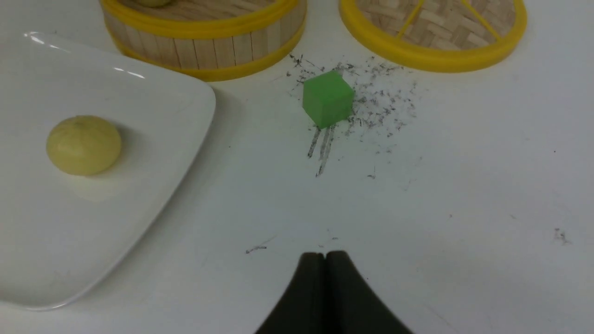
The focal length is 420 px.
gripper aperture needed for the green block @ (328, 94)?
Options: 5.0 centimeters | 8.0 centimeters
5.0 centimeters
